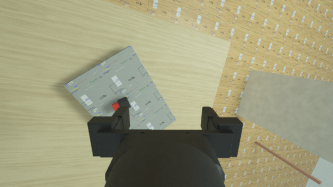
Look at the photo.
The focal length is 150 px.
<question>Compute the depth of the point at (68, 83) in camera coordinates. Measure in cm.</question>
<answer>approx. 24 centimeters</answer>
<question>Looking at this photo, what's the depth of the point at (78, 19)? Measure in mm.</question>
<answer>approx. 238 millimeters</answer>
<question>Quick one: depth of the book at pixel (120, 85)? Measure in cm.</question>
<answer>approx. 28 centimeters</answer>
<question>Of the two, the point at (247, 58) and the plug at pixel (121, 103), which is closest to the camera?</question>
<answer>the plug at pixel (121, 103)</answer>
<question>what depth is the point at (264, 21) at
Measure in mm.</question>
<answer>approx. 1598 millimeters</answer>
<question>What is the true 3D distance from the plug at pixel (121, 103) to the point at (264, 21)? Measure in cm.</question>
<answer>approx. 193 centimeters</answer>
